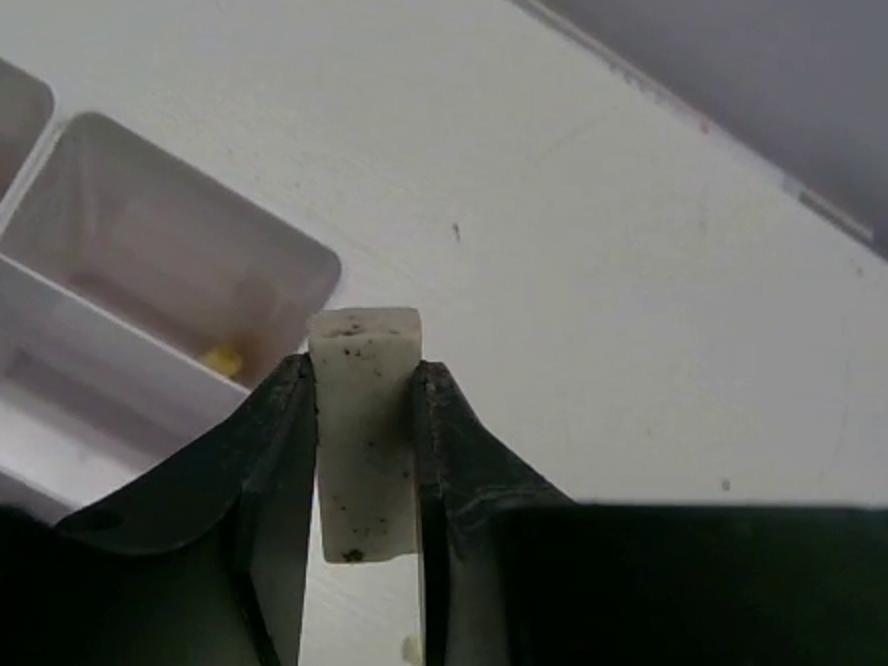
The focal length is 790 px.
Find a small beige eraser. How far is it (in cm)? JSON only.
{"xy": [367, 351], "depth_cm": 13.5}
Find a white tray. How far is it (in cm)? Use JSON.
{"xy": [3, 357], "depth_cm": 30.0}
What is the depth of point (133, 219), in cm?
27.2
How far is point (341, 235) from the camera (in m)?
0.40
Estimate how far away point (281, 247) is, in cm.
25.1
